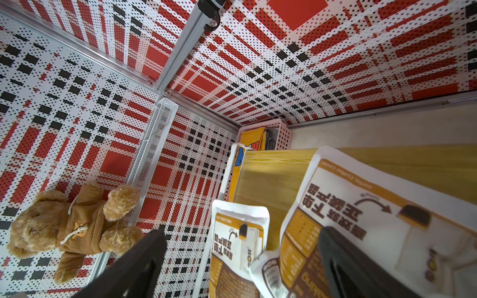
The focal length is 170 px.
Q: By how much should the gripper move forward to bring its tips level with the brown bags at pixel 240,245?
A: 3.6 centimetres ahead.
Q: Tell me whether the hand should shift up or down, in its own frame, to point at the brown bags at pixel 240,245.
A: The gripper should go down.
